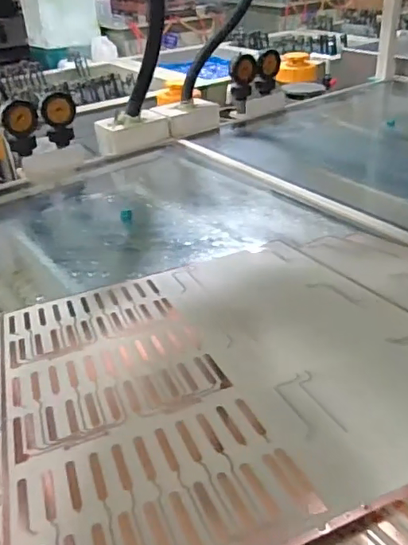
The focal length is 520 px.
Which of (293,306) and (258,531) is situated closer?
(258,531)

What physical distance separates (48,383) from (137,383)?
3.86 inches

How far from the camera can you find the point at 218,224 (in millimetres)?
927

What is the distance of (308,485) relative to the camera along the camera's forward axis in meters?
0.369

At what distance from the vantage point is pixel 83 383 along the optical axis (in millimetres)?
529

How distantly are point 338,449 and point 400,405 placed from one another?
73 millimetres

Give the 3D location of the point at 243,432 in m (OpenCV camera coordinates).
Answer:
(0.033, 0.132, 0.429)

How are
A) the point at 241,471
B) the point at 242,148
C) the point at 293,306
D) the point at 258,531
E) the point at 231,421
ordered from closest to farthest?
the point at 258,531
the point at 241,471
the point at 231,421
the point at 293,306
the point at 242,148

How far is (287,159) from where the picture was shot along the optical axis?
122.1 centimetres

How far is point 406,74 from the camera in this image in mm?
1671

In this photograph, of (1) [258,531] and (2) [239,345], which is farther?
(2) [239,345]

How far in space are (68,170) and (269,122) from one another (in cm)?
57.1

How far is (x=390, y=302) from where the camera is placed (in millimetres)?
589

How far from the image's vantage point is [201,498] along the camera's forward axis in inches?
14.65

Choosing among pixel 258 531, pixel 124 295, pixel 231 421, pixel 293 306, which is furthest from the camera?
pixel 124 295

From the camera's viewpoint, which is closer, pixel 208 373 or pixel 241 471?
pixel 241 471

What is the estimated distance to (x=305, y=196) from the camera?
0.945m

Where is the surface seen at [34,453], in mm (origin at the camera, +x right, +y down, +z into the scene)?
(-144, 154, 443)

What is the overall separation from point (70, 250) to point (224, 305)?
0.371 m

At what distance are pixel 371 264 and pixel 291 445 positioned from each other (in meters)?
0.345

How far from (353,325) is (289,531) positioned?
0.257 metres

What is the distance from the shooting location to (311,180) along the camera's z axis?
3.750ft

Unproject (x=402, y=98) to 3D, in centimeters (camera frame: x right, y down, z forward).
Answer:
(66.4, -58.2, 170.5)
